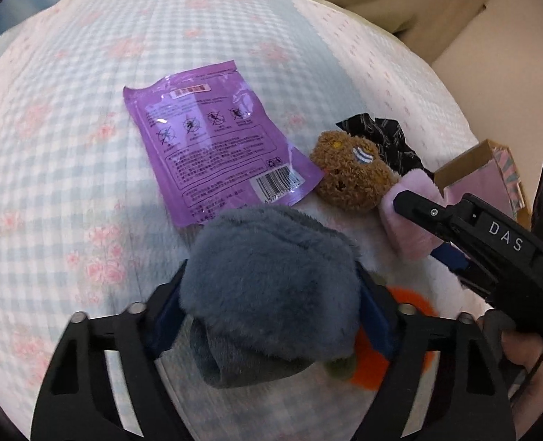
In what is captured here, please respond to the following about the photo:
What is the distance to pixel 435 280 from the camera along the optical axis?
18.1 cm

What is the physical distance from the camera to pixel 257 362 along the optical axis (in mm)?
77

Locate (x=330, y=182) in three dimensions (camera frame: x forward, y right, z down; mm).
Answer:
(156, 42, -27)

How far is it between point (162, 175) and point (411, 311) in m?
0.15

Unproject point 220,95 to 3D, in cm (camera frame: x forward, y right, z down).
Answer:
(16.7, -4.3, -10.5)

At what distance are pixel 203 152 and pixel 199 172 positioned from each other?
0.055 feet

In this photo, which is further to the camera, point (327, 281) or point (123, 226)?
point (123, 226)

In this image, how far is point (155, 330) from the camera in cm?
6.5

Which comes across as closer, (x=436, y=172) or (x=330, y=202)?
(x=330, y=202)

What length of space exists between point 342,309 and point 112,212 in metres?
0.13

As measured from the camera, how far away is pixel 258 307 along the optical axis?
0.249 ft

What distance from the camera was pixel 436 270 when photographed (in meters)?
0.19

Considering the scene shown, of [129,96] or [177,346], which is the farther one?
[129,96]

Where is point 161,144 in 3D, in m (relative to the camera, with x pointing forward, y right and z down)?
(0.135, -0.075, -0.051)

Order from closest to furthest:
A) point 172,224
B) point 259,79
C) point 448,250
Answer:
point 172,224 < point 448,250 < point 259,79

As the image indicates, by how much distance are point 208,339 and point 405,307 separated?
7.7 cm

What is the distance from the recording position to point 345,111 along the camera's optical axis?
8.60 inches

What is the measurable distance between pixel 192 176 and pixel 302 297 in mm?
100

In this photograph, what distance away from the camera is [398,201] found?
0.457 ft

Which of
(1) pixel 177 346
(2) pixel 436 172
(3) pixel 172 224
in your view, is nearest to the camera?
(1) pixel 177 346

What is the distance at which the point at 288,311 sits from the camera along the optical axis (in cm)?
7.7

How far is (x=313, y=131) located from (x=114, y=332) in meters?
0.20

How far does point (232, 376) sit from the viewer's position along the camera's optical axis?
0.08 metres
